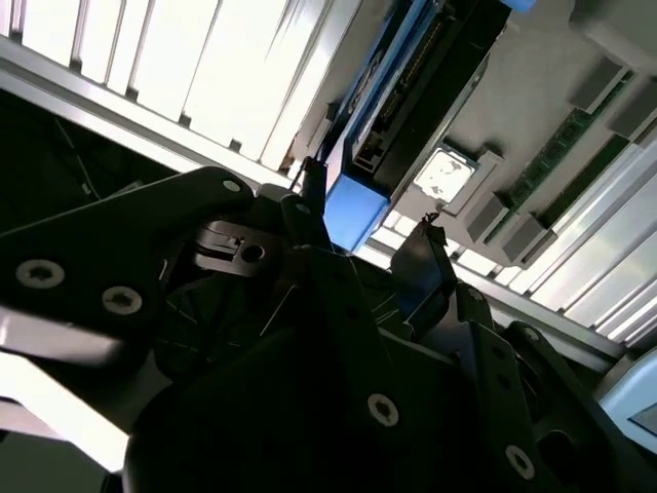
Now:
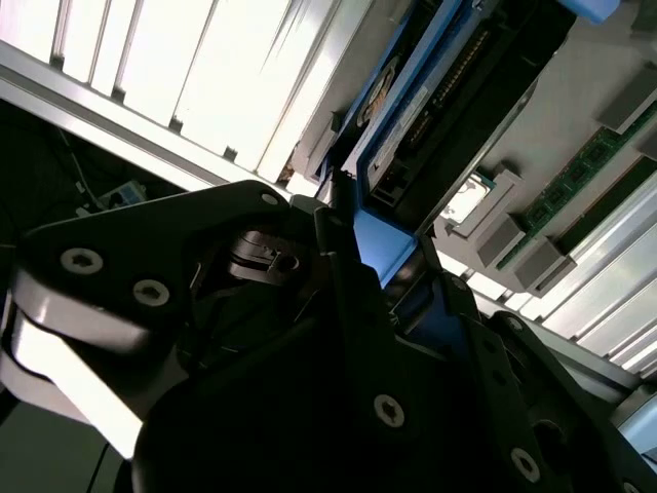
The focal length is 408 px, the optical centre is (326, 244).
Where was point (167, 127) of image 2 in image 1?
[177, 122]
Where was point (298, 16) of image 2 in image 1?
[294, 17]
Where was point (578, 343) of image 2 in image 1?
[565, 315]
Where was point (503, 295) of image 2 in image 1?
[493, 270]
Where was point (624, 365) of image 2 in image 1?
[609, 335]
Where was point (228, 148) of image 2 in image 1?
[233, 140]
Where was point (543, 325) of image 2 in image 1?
[531, 298]
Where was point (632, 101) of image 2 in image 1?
[599, 84]
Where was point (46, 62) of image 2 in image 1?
[66, 65]
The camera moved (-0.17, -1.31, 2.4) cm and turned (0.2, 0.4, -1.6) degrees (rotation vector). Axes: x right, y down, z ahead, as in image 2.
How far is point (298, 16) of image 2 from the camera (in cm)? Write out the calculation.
Match in image 1: (294, 17)
Lens distortion: small
Corrected for the turn = (294, 17) rotated by (-0.2, -0.4, 1.6) degrees = (298, 18)
Parallax in y = 18 − 16 = 2 px, too small to triangulate
Estimated depth ≈ 23.0 cm
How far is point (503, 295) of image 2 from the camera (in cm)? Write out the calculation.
Match in image 1: (493, 270)
Lens distortion: small
Corrected for the turn = (493, 270) rotated by (-0.2, -0.4, 1.6) degrees = (489, 276)
Parallax in y = 276 − 295 = -19 px
Pixels from centre = 276 − 244 = 32 px
Depth = (focal length × move down − pixels from centre × move ahead) ÷ parallax = (408 × (-1.31) − 32 × 2.4) ÷ (-19) = (-534.48 − 76.8) ÷ (-19) = -611.28 ÷ (-19) = 32.2 cm
